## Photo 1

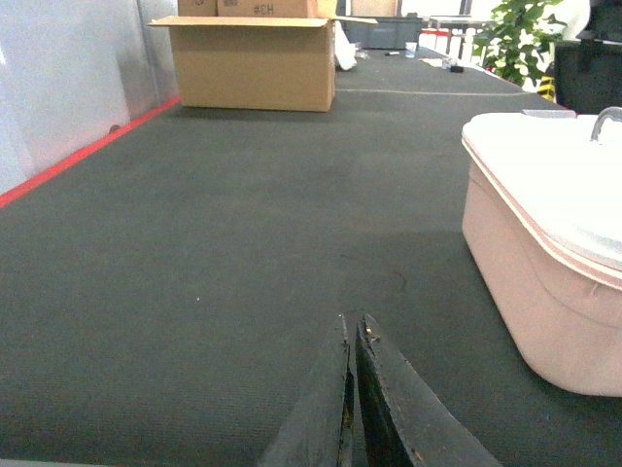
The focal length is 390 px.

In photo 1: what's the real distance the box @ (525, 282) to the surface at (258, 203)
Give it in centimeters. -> 43.3 cm
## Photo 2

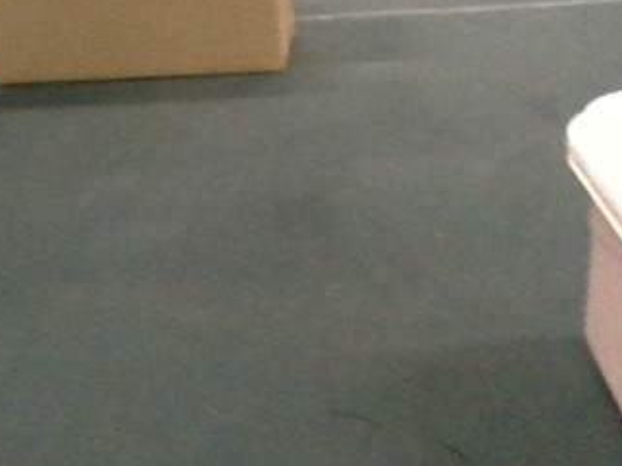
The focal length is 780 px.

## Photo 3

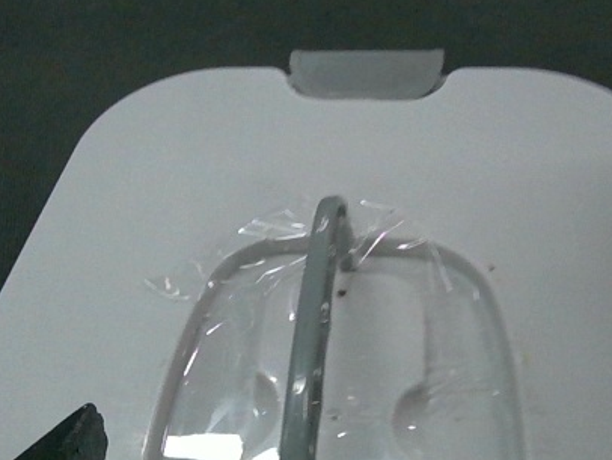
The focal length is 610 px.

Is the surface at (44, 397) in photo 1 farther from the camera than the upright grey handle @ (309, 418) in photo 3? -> Yes
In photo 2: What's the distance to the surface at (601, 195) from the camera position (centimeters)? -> 41.1 cm
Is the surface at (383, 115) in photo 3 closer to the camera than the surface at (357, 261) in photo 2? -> Yes
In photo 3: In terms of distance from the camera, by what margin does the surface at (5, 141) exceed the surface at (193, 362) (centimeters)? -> 11.8 cm
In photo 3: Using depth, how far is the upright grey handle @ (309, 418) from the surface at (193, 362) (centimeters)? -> 6.5 cm
